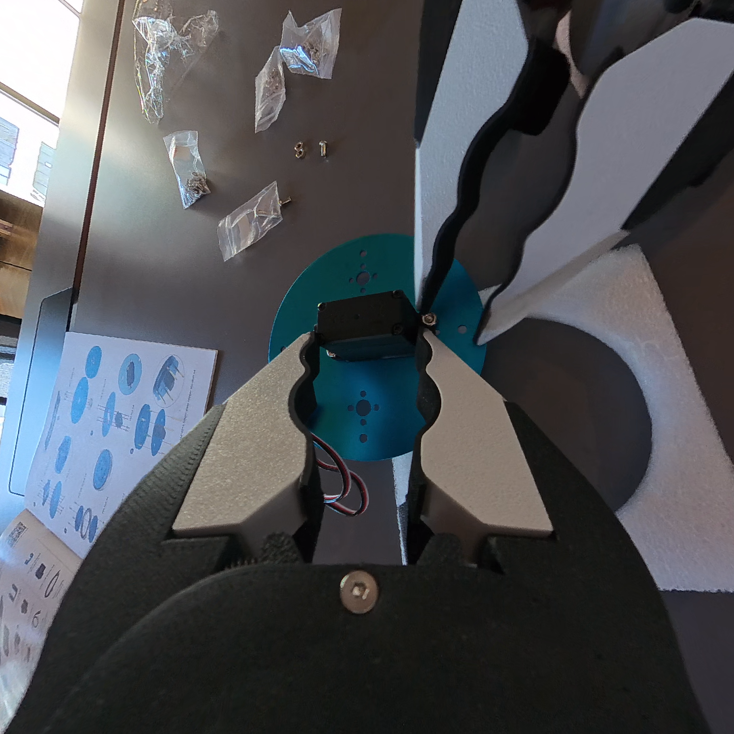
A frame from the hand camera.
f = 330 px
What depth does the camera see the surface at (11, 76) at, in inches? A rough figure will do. 108 in.
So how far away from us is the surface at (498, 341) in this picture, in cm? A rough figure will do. 16 cm.
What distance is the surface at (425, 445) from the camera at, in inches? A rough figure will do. 3 in.
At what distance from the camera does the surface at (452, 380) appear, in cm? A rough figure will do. 10 cm.
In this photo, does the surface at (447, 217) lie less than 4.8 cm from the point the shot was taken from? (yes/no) No.
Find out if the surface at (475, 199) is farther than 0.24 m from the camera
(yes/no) No.
